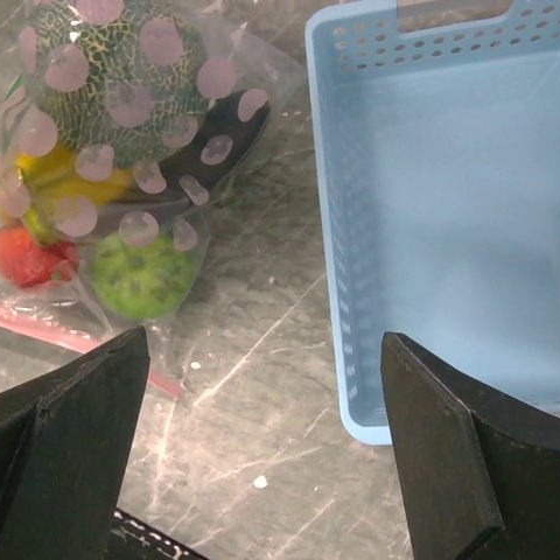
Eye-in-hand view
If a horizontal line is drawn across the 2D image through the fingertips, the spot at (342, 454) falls below it.
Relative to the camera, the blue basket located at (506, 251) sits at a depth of 15.3 inches.
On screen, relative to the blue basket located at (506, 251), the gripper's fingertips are lower.
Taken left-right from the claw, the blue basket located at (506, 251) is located 7.0 inches right.
